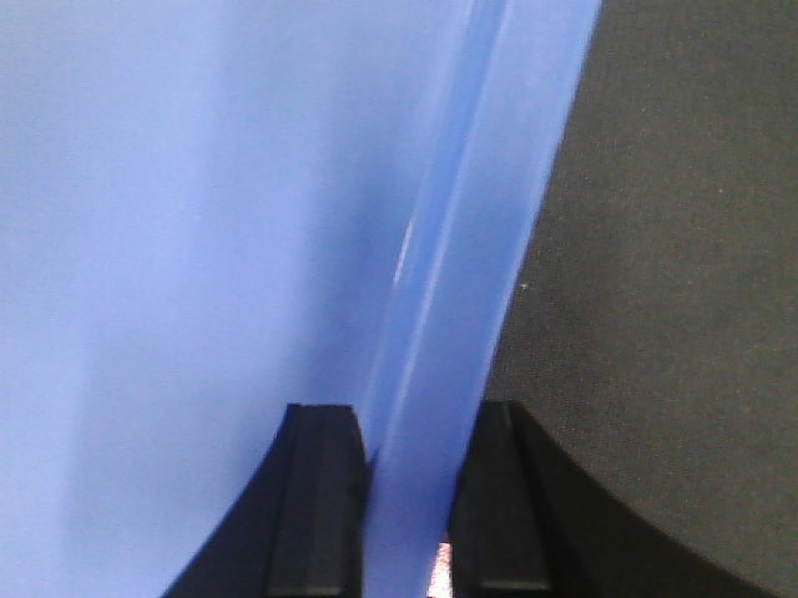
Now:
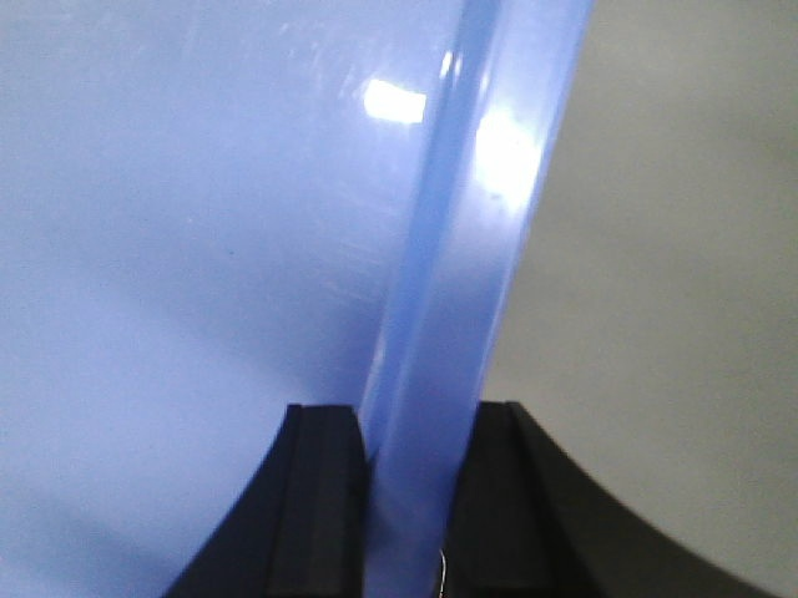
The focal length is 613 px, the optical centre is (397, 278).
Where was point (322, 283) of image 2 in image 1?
[322, 279]
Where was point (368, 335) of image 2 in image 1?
[370, 333]
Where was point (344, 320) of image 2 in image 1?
[346, 317]
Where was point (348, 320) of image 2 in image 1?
[349, 317]
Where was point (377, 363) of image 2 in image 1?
[379, 361]
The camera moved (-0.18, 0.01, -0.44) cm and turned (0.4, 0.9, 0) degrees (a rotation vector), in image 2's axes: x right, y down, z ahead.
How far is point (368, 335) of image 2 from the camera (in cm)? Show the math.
Same point in image 1: (370, 333)
Lens distortion: small
With the camera's turn undone = (370, 333) rotated by (-0.4, -0.9, 0) degrees = (360, 337)
Disparity in x = 360 - 368 = -8 px, too small to triangulate
Estimated depth: about 16.3 cm
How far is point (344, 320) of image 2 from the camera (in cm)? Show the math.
Same point in image 1: (346, 317)
Lens distortion: small
With the camera's turn undone = (346, 317) rotated by (-0.4, -0.9, 0) degrees = (336, 321)
Disparity in x = 336 - 344 = -8 px, too small to triangulate
Estimated depth: about 16.2 cm
